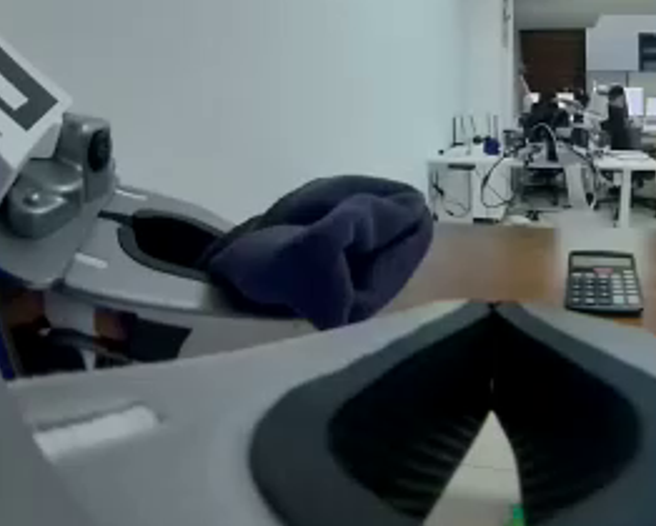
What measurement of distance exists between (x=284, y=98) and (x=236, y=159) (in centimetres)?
22.5

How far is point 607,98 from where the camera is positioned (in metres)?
2.449

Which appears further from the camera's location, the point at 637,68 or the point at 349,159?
the point at 637,68

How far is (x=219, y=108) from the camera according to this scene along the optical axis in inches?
33.50

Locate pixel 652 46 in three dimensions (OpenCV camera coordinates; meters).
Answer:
(3.727, -2.380, 2.788)

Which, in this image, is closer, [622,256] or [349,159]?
[622,256]

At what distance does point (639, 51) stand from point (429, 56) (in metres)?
3.546

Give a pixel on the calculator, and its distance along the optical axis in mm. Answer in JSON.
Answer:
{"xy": [607, 281], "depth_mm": 514}

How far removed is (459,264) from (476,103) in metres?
2.275

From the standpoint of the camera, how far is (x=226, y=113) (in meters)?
0.871

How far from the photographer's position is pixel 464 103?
2461 millimetres

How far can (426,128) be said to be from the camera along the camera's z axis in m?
1.872

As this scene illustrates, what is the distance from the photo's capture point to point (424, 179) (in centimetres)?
192.4

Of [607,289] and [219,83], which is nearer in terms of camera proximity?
[607,289]

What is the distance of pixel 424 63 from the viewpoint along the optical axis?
1.720 metres

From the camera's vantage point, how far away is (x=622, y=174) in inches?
60.94

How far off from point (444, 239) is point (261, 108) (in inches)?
22.05

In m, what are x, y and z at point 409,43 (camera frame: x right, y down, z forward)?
(0.319, -0.998, 1.543)
